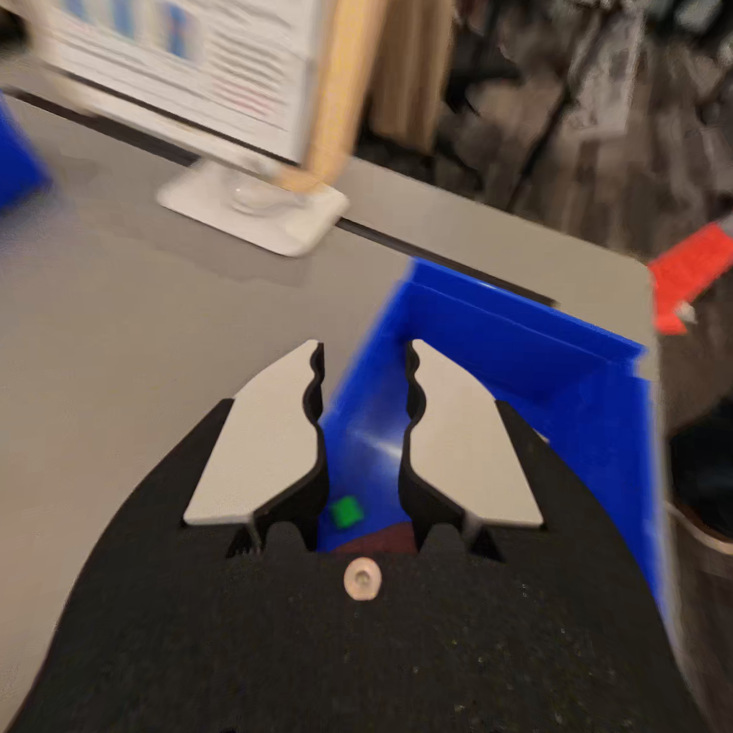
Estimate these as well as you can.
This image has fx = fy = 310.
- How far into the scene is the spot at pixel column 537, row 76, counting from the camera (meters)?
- about 2.761 m
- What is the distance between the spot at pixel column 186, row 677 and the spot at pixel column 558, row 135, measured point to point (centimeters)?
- about 314.4 cm
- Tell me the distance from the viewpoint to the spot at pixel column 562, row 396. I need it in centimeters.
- about 32.8 cm
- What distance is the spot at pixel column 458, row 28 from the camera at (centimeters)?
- about 136.3 cm
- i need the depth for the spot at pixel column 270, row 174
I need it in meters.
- about 0.295 m
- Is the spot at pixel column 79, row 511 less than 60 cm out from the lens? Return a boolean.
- true
